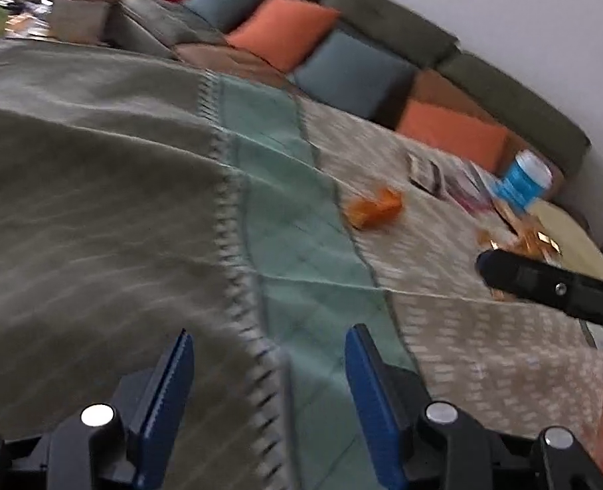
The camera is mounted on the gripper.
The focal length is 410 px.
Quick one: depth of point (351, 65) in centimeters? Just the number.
151.2

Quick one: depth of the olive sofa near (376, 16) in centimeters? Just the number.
162.3

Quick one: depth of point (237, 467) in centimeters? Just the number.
12.7

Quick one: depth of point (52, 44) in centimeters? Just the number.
27.0

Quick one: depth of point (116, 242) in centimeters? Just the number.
17.3

